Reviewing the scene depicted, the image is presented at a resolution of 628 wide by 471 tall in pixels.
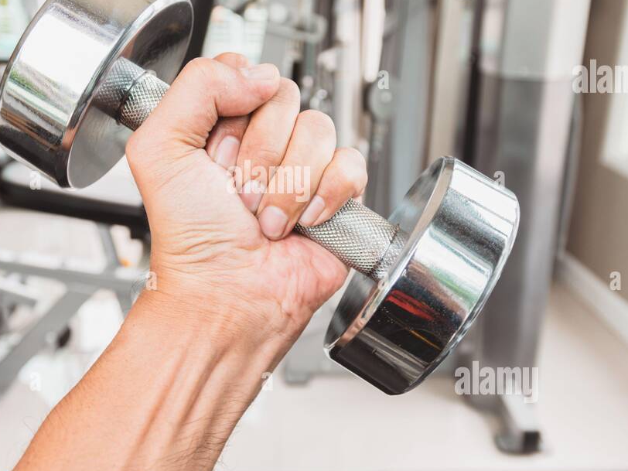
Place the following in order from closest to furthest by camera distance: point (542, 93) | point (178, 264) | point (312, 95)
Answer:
point (178, 264)
point (542, 93)
point (312, 95)

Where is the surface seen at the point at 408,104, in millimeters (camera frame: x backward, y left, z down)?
(-2556, -361, -503)

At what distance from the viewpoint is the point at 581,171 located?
3.05 meters

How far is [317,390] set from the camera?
7.50 feet

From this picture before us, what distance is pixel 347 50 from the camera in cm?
340

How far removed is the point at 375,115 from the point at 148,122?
1.73 meters

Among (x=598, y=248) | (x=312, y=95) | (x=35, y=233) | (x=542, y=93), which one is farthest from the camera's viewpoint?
(x=35, y=233)

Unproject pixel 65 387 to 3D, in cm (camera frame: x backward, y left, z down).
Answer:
(-220, 84, 51)

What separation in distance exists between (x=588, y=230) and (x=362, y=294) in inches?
100

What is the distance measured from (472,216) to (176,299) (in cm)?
31

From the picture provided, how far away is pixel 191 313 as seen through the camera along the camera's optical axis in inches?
25.8

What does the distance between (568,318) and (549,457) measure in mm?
959

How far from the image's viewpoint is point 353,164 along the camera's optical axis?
68 centimetres

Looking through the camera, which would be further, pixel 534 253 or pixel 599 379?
pixel 599 379

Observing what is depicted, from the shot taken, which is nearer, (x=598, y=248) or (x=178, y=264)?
(x=178, y=264)

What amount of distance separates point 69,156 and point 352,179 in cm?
30

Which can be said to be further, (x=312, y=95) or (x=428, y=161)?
(x=428, y=161)

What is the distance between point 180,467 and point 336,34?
3.34 m

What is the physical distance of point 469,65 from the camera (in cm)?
259

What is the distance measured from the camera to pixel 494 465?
6.44 feet

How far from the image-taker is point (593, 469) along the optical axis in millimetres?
1973

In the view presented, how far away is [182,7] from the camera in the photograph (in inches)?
29.5

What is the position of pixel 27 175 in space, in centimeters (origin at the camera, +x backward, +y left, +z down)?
(-187, 83, -18)
